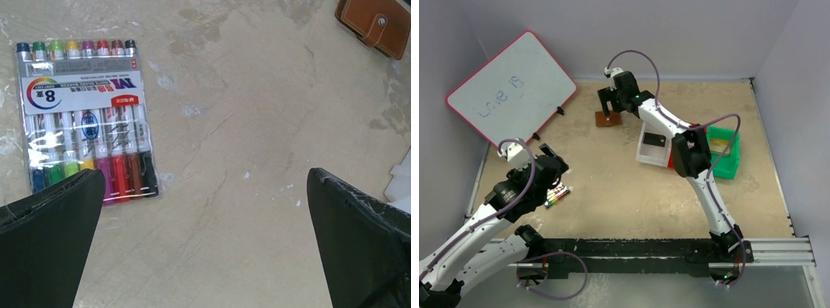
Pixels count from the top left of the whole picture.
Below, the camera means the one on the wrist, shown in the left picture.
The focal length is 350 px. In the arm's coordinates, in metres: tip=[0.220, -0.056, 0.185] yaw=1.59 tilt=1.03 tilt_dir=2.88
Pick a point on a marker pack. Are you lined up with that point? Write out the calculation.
Marker pack: at (85, 120)
Spot straight below the gripper: (132, 171)
Gap right in the image ≈ -0.040 m
Gap up in the image ≈ 0.041 m
Image right, in the arm's axes = (cos(yaw), sin(yaw)) = (cos(1.59), sin(1.59)) = (-0.019, 1.000)
Image up, in the arm's axes = (-sin(yaw), cos(yaw)) = (-1.000, -0.019)
Move = gap right × image right + gap up × image up = -0.040 × (-0.019, 1.000) + 0.041 × (-1.000, -0.019) = (-0.040, -0.041) m
Goal = tip + move = (0.220, -0.056) + (-0.040, -0.041) = (0.180, -0.097) m
Length of the move = √((-0.040)² + (-0.041)²) = 0.057 m
Lined up (within 0.02 m)? 0.057 ≥ 0.02, so no
